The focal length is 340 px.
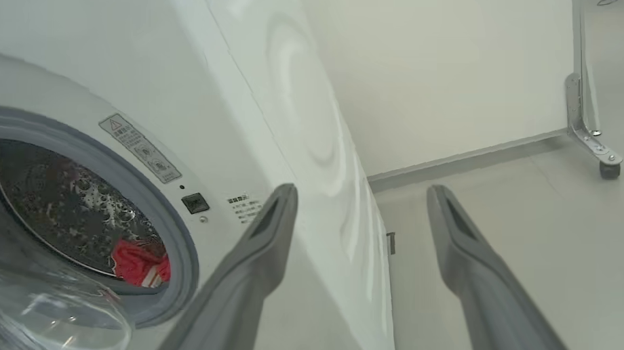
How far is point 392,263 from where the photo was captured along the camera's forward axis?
0.755 meters

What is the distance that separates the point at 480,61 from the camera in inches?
29.29

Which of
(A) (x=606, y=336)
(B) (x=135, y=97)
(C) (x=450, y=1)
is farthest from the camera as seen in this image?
(C) (x=450, y=1)

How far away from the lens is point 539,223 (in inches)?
26.88

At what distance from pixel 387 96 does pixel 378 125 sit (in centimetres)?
8.4

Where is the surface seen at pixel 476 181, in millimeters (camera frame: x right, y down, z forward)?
(450, 20, 877)

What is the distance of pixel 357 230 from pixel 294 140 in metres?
0.230

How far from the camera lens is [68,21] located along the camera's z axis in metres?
0.237

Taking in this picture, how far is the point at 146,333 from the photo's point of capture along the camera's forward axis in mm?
467

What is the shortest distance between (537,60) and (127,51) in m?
0.834

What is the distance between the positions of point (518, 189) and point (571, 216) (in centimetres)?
14.6

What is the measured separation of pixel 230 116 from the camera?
26.4 cm

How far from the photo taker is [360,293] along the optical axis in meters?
0.461

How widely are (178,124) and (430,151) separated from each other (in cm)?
76.1

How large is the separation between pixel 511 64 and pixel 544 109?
6.23 inches

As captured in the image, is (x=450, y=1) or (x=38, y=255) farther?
(x=450, y=1)

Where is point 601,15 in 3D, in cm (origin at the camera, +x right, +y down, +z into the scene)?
(153.6, -85.2, 155.2)

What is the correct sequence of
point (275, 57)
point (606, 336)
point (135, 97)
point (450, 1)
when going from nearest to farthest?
point (135, 97) → point (275, 57) → point (606, 336) → point (450, 1)

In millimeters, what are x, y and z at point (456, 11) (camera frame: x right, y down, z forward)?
(317, -360, 691)

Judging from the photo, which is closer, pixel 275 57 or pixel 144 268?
pixel 275 57

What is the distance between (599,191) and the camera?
2.235ft

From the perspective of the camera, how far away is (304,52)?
506mm

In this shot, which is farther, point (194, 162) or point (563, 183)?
point (563, 183)
